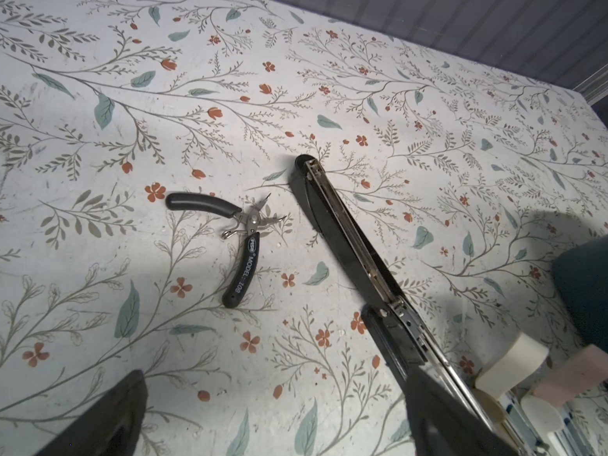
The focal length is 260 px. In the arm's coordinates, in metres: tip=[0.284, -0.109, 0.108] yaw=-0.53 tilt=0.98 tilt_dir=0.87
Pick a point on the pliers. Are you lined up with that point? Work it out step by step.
Pliers: at (179, 202)
Spot straight below the gripper: (237, 385)
Error right in the image ≈ -0.054 m
Error up in the image ≈ 0.120 m
Image right, in the arm's axes = (cos(yaw), sin(yaw)) = (cos(-0.53), sin(-0.53)) = (0.863, -0.506)
Image up, in the arm's axes = (-sin(yaw), cos(yaw)) = (0.506, 0.863)
Move = error right · image right + error up · image up = -0.054 · (0.863, -0.506) + 0.120 · (0.506, 0.863) = (0.014, 0.131) m
New position = tip + move = (0.284, -0.109) + (0.014, 0.131) = (0.298, 0.022) m
Distance to move = √(0.014² + 0.131²) = 0.132 m
Lined up (within 0.02 m)? 0.132 ≥ 0.02, so no
